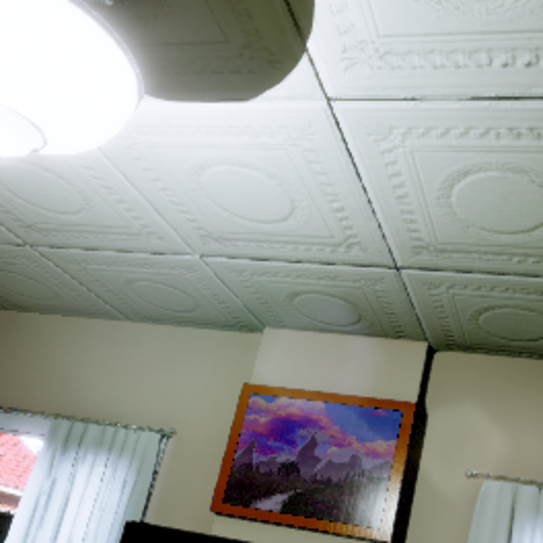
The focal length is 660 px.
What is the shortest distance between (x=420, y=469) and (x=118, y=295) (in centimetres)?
205

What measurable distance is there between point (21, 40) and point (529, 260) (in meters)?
1.84

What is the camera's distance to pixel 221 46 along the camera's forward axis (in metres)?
2.11

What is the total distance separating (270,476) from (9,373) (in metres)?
2.14

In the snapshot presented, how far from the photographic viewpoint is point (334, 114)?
87.4 inches

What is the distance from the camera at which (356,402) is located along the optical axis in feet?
11.5

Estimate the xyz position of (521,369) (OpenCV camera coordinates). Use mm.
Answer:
(1358, 517, 3390)

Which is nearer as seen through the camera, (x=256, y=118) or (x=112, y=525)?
(x=256, y=118)

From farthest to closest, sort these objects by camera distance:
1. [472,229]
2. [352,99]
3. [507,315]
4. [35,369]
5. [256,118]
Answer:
[35,369] > [507,315] > [472,229] > [256,118] > [352,99]

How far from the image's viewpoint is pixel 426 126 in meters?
2.11

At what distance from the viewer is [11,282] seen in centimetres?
445

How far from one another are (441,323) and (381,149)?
4.36 ft

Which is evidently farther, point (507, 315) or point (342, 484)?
point (342, 484)

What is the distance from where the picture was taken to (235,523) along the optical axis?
3468 mm

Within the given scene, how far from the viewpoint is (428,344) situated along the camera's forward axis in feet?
11.8

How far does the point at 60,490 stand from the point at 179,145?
2.47 m

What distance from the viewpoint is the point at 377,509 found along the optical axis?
315 cm

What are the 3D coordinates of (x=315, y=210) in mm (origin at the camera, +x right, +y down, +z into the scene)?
(191, -223, 2722)

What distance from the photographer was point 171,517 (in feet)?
12.3

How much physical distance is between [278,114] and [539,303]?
1.43m

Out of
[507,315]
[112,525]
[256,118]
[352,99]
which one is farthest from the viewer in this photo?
[112,525]

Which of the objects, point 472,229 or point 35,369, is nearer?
point 472,229

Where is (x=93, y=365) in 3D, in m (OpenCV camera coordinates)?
(-1.11, 0.64, 4.50)
